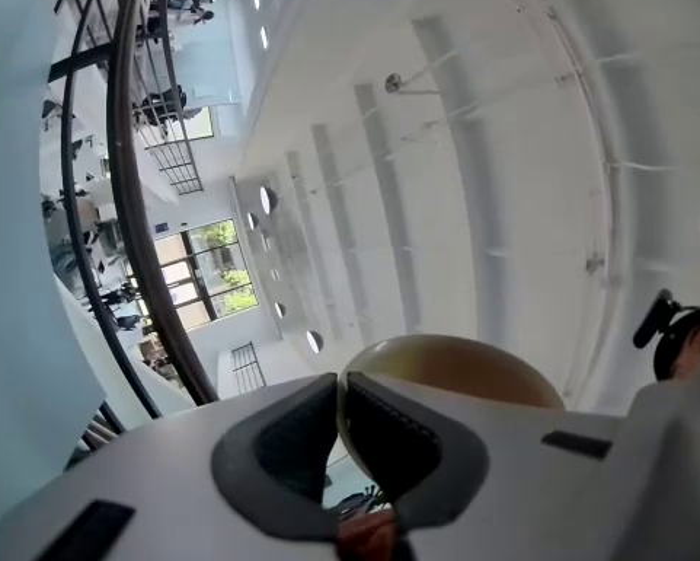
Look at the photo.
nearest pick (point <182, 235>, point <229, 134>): point <229, 134>
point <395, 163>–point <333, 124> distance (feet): 5.5
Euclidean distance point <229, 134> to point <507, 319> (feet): 21.3
